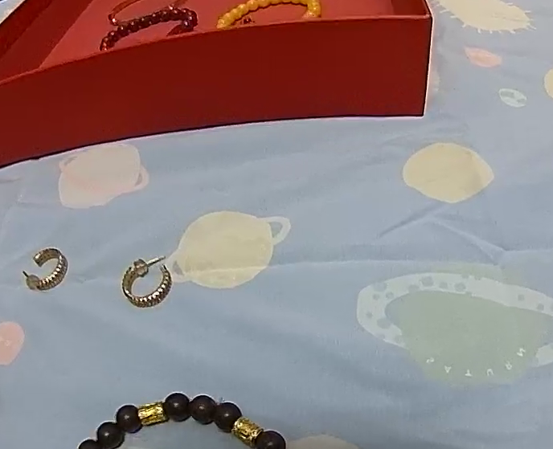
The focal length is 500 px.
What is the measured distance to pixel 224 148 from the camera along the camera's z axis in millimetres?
209

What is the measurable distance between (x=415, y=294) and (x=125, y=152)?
0.467 feet

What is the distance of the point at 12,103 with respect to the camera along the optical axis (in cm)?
20.7

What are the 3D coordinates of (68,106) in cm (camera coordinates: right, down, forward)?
(-9.3, -5.8, 21.1)

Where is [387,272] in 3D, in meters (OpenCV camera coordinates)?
(0.036, 0.015, 0.157)

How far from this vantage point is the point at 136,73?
0.198 metres

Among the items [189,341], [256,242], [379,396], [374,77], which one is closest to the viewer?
[379,396]

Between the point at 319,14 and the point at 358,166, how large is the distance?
0.447 ft

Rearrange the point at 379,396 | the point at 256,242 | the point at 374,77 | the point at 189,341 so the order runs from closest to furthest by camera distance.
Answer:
the point at 379,396 → the point at 189,341 → the point at 256,242 → the point at 374,77

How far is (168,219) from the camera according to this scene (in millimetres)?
188

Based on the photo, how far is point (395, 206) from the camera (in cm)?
17.5

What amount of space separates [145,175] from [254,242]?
0.210ft

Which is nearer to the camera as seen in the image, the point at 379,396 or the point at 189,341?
the point at 379,396

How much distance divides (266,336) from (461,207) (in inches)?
3.29

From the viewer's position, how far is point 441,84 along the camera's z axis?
22.2 cm

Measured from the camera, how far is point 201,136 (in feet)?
0.713

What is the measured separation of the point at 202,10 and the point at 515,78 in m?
0.202

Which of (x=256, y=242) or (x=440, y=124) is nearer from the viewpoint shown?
(x=256, y=242)

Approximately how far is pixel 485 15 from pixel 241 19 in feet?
0.478

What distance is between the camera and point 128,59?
0.631 ft

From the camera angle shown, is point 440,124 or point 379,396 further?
point 440,124

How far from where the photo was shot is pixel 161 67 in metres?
0.195

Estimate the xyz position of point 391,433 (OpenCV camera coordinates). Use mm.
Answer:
(32, 55, 124)
